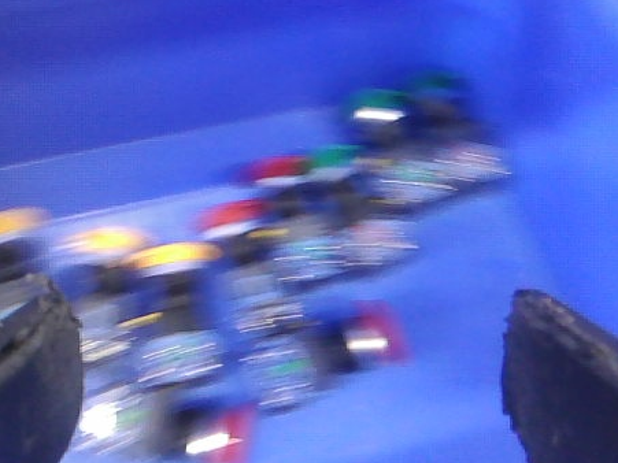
Is the spot at pixel (237,458) farther from the camera than the spot at pixel (373,91), or is it the other way around? Tell me briefly.
=> The spot at pixel (373,91) is deeper.
How far into the scene is the spot at pixel (557,45), counting from the camera (m)? Tell me briefly.
=> 0.346 m.
how far is the spot at pixel (313,223) from the spot at pixel (359,174) in real life
Use m. Tell me briefly.
=> My estimate is 0.044 m.
If you stretched a string from the spot at pixel (373,91) straight to the spot at pixel (610,225), how long would it be (m)? Tell me briefly.
=> I'd say 0.173 m.
